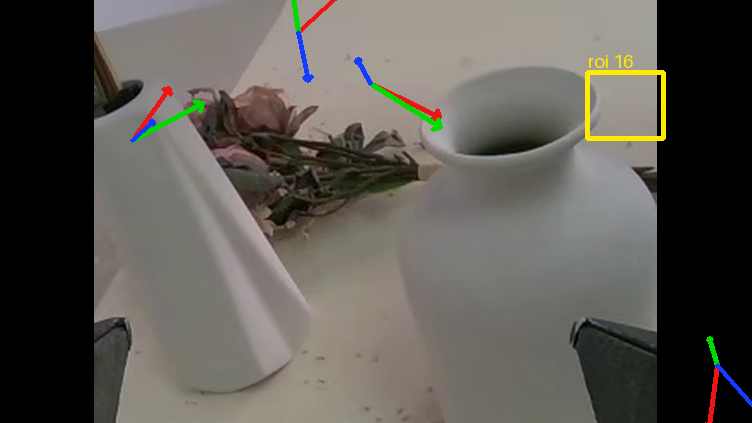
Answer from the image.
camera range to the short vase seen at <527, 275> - 178 millimeters
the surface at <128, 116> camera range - 229 millimeters
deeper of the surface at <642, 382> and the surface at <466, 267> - the surface at <466, 267>
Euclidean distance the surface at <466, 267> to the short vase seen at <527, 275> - 16 millimeters
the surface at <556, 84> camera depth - 196 millimeters
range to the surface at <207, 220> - 251 millimeters
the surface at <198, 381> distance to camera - 279 millimeters
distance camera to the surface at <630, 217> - 186 millimeters
